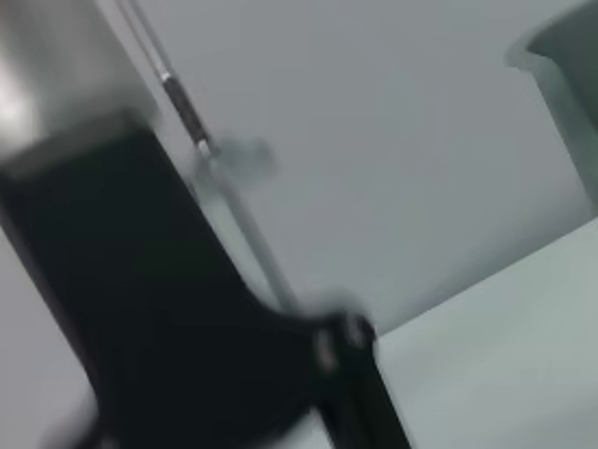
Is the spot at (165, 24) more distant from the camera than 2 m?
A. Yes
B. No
B.
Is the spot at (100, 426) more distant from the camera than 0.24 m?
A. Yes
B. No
A.
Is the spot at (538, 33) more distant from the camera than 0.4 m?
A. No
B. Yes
B.
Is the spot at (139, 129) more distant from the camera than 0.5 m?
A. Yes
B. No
B.
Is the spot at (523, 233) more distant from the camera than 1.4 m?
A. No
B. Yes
A.
